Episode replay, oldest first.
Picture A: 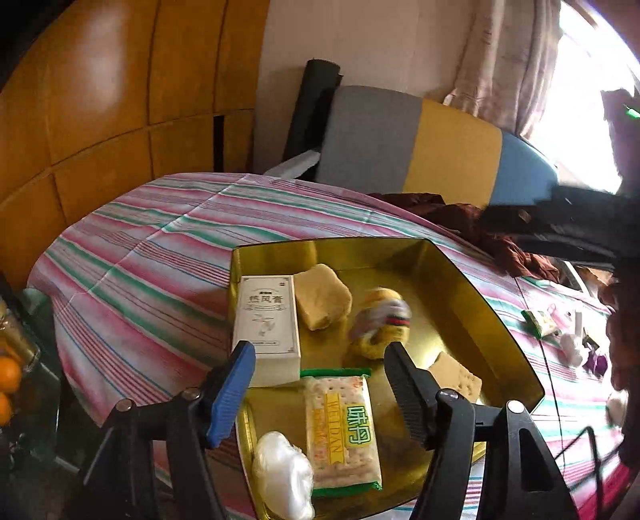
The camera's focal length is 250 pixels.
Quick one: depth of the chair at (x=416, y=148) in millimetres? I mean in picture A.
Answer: 830
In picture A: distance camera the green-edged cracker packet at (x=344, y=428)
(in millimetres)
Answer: 156
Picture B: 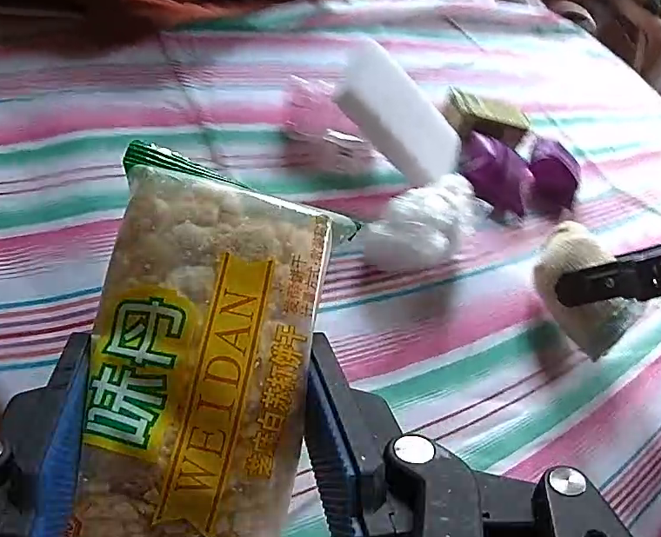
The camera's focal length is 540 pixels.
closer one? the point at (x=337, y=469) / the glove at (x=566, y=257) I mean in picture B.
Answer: point at (x=337, y=469)
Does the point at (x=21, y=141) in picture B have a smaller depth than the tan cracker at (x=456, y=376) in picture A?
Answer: No.
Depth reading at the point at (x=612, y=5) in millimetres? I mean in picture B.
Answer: 1501
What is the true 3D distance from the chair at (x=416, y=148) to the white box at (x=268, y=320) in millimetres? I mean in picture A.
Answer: 955
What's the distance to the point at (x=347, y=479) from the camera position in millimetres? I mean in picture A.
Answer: 127
